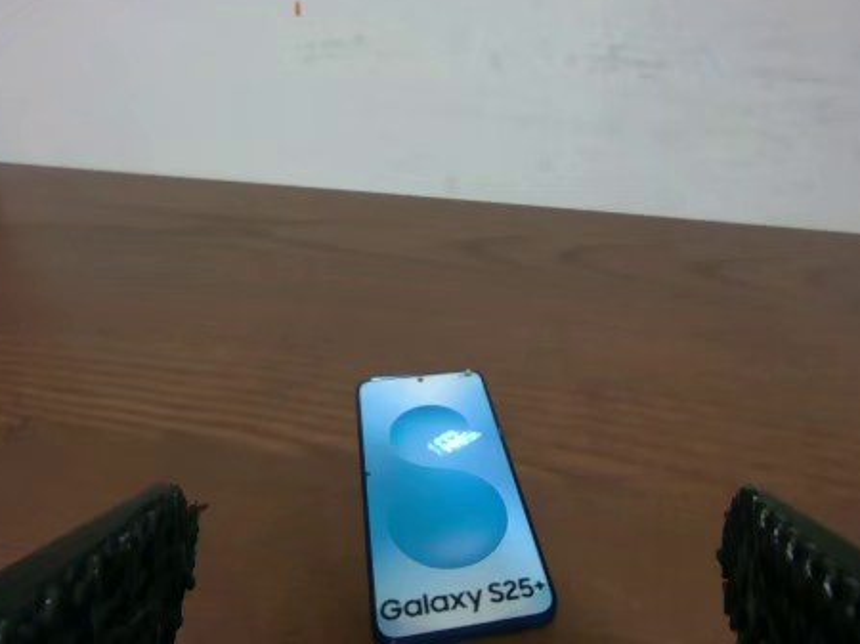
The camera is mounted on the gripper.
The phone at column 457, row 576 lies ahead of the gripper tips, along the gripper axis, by 11.2 centimeters.
